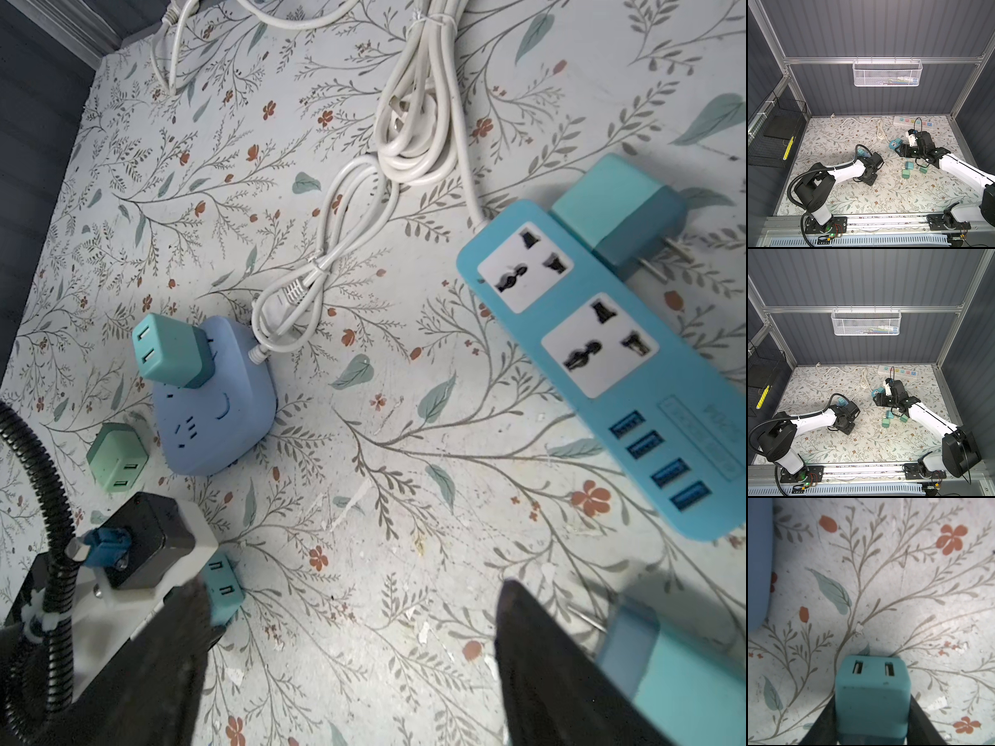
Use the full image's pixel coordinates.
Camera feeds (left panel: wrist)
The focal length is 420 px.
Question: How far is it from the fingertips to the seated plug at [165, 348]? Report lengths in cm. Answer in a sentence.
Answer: The distance separating the seated plug at [165, 348] from the fingertips is 23 centimetres.

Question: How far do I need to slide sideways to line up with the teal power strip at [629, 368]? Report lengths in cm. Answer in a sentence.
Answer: The left/right displacement of the teal power strip at [629, 368] relative to the tool tip is 12 centimetres to the right.

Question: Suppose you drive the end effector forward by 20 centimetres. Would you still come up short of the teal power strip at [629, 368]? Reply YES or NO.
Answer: NO

